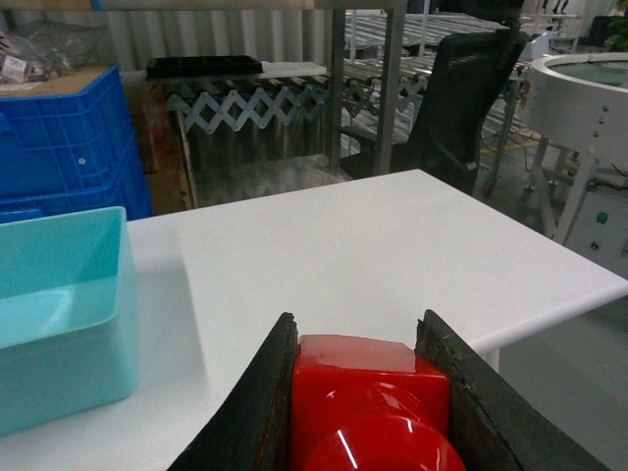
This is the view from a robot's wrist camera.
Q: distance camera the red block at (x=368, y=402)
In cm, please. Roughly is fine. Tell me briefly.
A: That's 7 cm.
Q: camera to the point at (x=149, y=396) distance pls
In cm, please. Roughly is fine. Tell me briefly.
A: 38 cm, roughly.
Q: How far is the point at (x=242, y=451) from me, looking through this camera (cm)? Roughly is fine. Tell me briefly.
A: Estimated at 6 cm.
